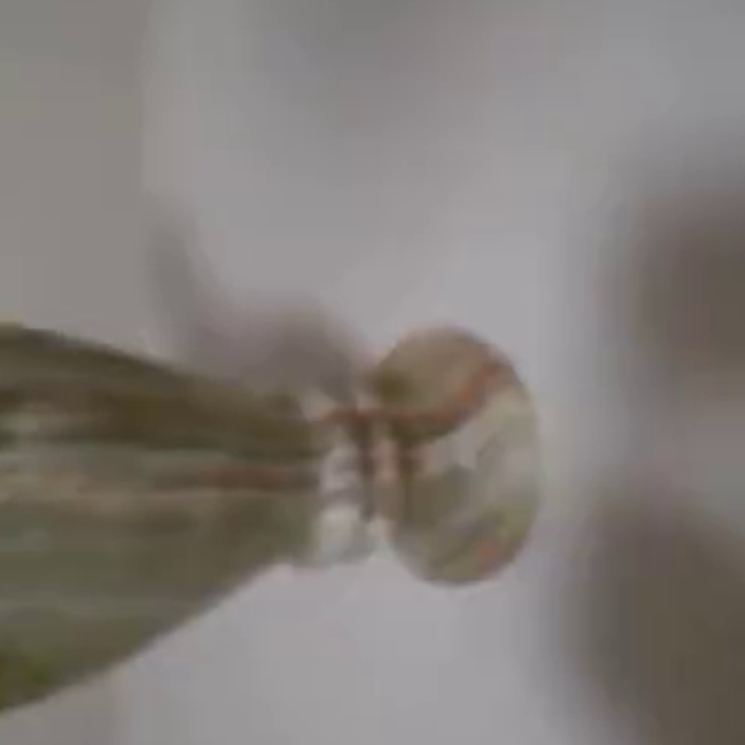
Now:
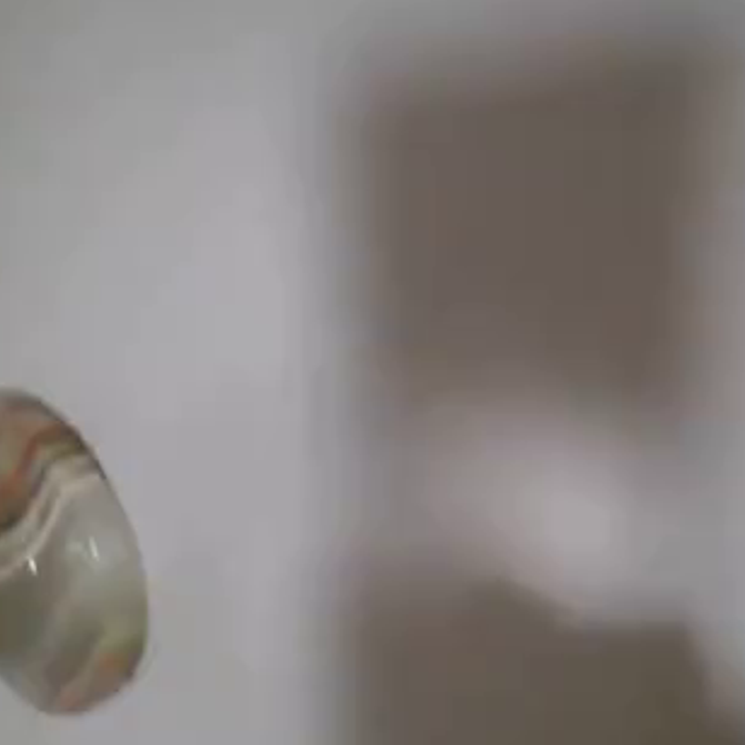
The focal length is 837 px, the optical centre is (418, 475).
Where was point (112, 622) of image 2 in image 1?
[511, 517]
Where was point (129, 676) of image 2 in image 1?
[509, 560]
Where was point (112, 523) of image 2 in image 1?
[533, 441]
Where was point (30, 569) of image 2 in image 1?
[465, 462]
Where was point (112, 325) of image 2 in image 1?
[578, 291]
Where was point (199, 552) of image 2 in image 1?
[605, 474]
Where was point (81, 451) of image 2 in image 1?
[517, 384]
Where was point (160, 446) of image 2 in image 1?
[594, 388]
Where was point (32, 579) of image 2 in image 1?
[467, 470]
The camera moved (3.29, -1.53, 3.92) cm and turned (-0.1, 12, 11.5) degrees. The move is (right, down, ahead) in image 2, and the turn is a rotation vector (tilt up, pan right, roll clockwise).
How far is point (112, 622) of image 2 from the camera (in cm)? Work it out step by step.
In image 1: (511, 517)
Lens distortion: small
Corrected for the turn = (511, 517) rotated by (0.1, -12, -11.5) degrees = (343, 514)
Parallax in x = 343 − 112 = 231 px
Pixels from centre = 343 − 418 = -75 px
Depth = (focal length × move right − pixels from centre × move ahead) ÷ parallax = (837 × 3.29 − (-75) × 3.92) ÷ 231 = (2753.73 − (-294)) ÷ 231 = 3047.73 ÷ 231 = 13.2 cm
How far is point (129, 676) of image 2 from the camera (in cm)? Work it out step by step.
In image 1: (509, 560)
Lens distortion: small
Corrected for the turn = (509, 560) rotated by (0.1, -12, -11.5) degrees = (349, 556)
Parallax in x = 349 − 129 = 220 px
Pixels from centre = 349 − 418 = -69 px
Depth = (focal length × move right − pixels from centre × move ahead) ÷ parallax = (837 × 3.29 − (-69) × 3.92) ÷ 220 = (2753.73 − (-270.48)) ÷ 220 = 3024.21 ÷ 220 = 13.7 cm
